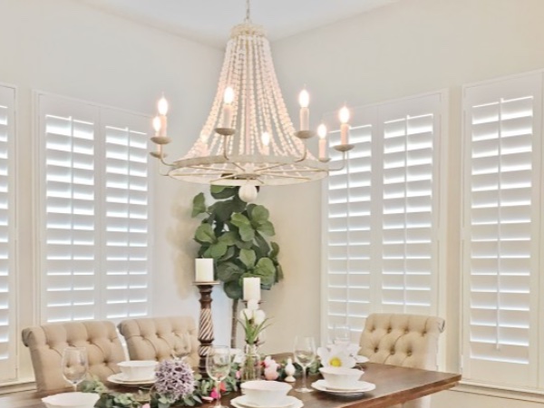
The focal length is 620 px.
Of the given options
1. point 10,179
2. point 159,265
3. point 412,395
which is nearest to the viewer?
point 412,395

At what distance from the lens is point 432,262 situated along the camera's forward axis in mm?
3728

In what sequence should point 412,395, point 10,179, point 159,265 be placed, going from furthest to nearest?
1. point 159,265
2. point 10,179
3. point 412,395

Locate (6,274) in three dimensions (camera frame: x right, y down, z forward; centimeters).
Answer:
(-147, 39, 337)

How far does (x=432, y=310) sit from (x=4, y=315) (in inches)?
96.6

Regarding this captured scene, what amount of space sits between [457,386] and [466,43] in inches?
78.6

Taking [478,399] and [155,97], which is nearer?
[478,399]

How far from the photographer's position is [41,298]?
3526 mm

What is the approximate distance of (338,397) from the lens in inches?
91.3

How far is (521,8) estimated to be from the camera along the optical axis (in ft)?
11.4

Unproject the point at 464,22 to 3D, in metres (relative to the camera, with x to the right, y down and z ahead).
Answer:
(1.14, -1.07, 3.70)

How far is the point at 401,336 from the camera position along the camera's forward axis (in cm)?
321

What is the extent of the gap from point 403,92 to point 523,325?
1.56 meters

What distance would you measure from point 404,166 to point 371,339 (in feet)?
3.71

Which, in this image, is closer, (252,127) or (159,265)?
(252,127)

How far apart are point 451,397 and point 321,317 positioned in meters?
0.98

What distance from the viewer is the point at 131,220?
4.03 metres

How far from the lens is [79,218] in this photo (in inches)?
147

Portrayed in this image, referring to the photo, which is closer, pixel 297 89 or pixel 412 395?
pixel 412 395

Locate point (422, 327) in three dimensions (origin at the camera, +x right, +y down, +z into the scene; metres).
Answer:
(0.76, 0.62, 3.14)

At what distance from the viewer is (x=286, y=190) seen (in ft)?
15.1

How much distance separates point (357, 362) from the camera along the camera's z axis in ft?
9.57

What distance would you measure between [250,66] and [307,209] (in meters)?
1.85
